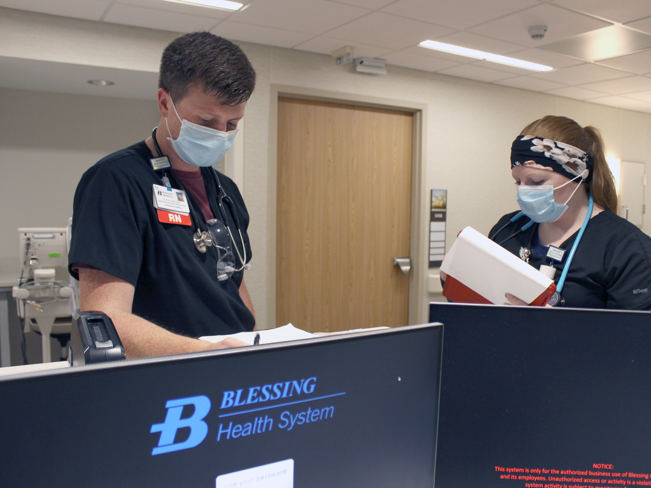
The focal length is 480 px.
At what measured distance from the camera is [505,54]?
3.66 metres

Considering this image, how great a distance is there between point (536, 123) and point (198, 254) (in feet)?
3.87

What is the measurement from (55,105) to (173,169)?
336 centimetres

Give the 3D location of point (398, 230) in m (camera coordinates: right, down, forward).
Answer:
(0.65, -0.12, 4.25)

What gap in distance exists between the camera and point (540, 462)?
2.34ft

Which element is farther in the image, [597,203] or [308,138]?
[308,138]

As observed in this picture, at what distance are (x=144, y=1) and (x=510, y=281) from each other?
8.51 ft

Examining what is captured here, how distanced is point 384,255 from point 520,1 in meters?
2.19

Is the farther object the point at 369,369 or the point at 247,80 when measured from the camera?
the point at 247,80

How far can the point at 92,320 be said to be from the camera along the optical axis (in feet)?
2.34

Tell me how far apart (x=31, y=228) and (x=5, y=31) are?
4.30 ft

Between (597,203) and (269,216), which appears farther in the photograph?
(269,216)

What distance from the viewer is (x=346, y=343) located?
543mm

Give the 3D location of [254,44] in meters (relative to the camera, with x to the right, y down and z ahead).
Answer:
(-0.51, -1.44, 3.47)

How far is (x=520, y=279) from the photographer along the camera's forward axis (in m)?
1.11

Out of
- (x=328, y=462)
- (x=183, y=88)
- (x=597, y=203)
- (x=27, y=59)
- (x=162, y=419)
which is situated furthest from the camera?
(x=27, y=59)

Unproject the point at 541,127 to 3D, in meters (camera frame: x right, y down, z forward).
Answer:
(0.72, -0.39, 1.58)

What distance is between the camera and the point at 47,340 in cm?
342

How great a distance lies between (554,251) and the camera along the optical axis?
149 cm

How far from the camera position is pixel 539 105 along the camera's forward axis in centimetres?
487

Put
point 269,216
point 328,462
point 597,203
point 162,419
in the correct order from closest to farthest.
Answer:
point 162,419 → point 328,462 → point 597,203 → point 269,216

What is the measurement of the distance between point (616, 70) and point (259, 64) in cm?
302

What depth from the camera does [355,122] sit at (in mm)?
3989
